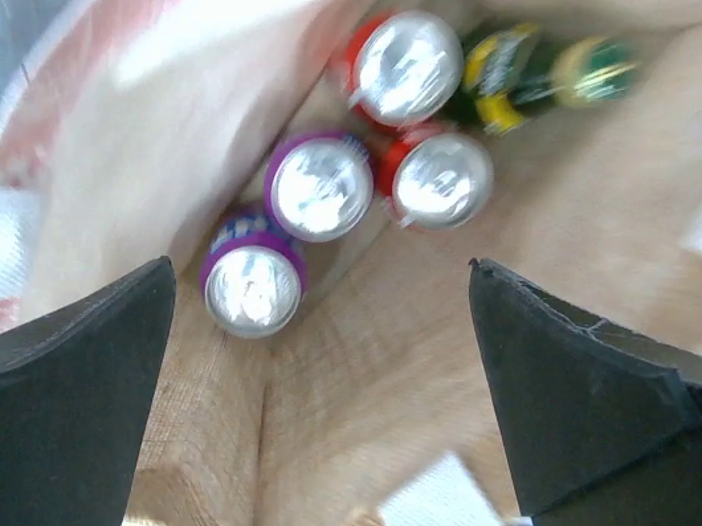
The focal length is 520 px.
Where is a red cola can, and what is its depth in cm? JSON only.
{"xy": [396, 70], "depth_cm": 27.4}
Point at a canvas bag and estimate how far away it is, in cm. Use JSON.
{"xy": [288, 432], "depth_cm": 29.2}
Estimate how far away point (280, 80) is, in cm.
29.5
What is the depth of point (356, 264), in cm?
41.3
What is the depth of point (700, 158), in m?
0.208
